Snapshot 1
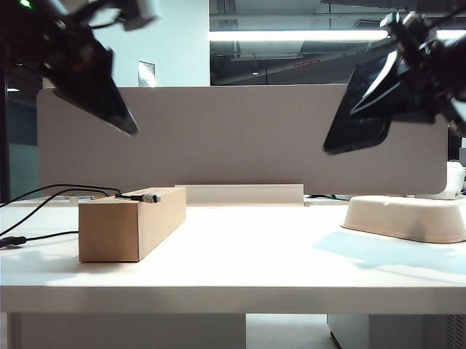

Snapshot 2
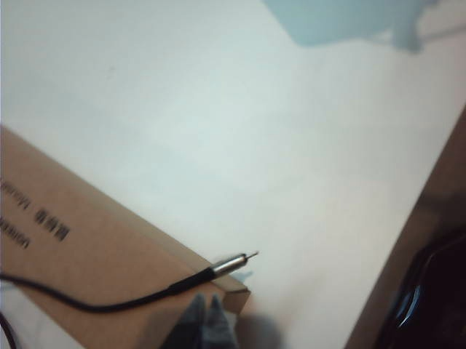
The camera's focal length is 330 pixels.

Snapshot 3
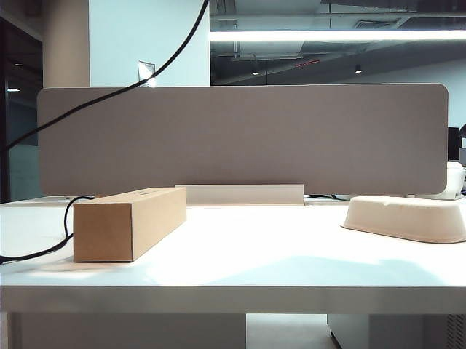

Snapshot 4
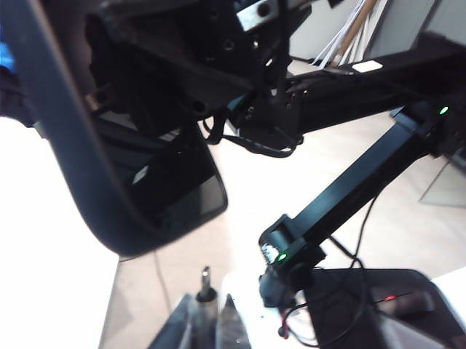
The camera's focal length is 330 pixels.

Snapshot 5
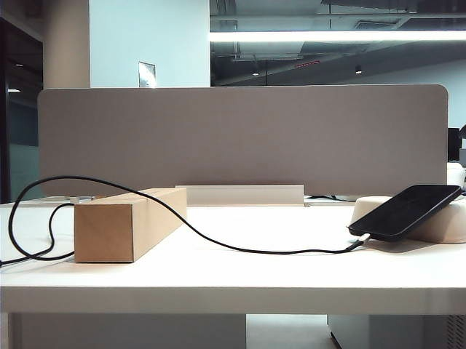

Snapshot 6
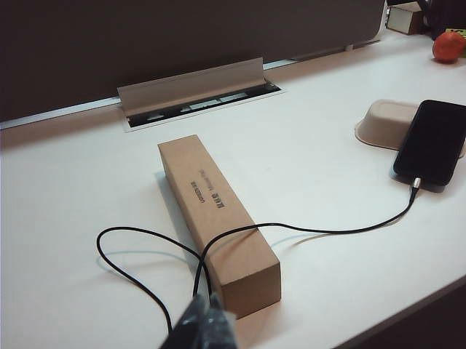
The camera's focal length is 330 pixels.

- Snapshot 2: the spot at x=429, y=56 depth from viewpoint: 27 centimeters
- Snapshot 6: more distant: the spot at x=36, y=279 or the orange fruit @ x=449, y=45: The orange fruit @ x=449, y=45
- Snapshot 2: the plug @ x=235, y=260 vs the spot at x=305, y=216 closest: The plug @ x=235, y=260
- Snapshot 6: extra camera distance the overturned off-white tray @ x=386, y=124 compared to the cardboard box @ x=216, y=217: 20 centimeters
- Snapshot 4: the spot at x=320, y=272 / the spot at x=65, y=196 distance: 49 centimeters
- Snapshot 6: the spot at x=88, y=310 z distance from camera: 38 centimeters
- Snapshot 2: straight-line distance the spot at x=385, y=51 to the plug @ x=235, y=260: 22 centimeters
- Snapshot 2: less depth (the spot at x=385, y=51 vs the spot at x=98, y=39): The spot at x=385, y=51
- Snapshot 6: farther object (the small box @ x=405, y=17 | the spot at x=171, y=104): The small box @ x=405, y=17
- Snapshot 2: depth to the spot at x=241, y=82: 29 centimeters
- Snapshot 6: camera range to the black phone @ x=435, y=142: 53 centimeters
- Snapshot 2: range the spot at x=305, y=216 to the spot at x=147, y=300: 12 centimeters
